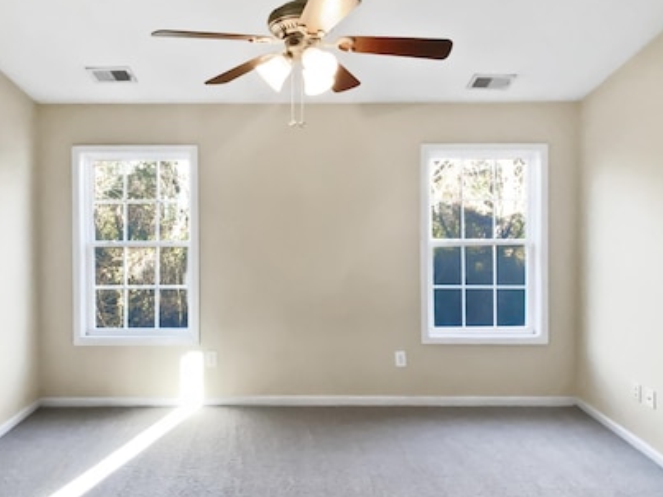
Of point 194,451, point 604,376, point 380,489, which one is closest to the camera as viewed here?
point 380,489

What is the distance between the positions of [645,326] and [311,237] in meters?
2.42

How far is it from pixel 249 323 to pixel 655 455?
2.93 meters

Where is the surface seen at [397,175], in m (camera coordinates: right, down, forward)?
(0.53, -0.59, 4.40)

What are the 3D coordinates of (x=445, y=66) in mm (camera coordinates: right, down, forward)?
(765, -1228, 3766)

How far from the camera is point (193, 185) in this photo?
4.26 m

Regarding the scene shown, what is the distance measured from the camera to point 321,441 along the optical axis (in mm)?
3352

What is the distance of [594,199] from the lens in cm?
416

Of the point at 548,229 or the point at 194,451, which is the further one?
the point at 548,229

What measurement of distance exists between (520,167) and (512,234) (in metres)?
0.57

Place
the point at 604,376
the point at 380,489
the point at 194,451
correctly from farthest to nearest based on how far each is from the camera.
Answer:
1. the point at 604,376
2. the point at 194,451
3. the point at 380,489

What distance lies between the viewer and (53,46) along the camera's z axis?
3.28m

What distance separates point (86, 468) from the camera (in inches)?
111

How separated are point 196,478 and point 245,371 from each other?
1.46m

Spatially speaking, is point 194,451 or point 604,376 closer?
point 194,451

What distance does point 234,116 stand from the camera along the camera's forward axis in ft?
14.2

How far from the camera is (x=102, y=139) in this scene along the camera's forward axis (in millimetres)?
4268

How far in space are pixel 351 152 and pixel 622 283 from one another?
223 cm

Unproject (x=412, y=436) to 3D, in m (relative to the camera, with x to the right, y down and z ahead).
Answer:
(0.55, 1.31, 3.49)

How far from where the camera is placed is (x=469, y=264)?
14.8 feet

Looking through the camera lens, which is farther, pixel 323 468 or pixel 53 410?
pixel 53 410

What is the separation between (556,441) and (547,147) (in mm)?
2359

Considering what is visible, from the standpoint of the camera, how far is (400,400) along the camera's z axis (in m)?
4.25
